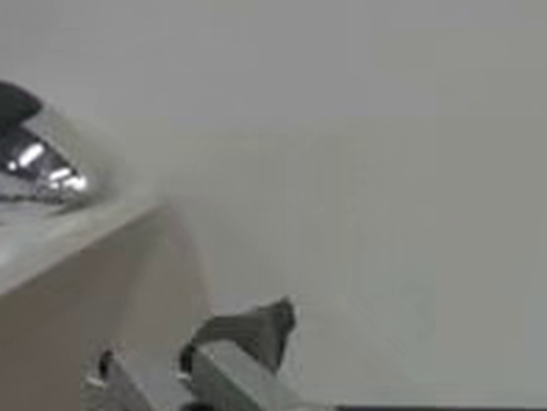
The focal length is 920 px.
Input: Is the surface at 231,68 less than 30 centimetres away from where the picture was taken? Format: JSON
Output: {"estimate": false}
Input: In three-dimensional space, how far apart are the surface at 176,284 and the surface at 231,68? (Unit: centimeters) Format: JSON
Output: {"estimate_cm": 18.5}
Input: How far is the surface at 445,126 from where the picture was taken? (Unit: centimeters) Format: JSON
Output: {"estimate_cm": 68.5}
Input: Give the 3D distance separating the surface at 170,126 and the surface at 445,126. (Unit: centimeters) Format: JSON
Output: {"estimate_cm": 22.1}
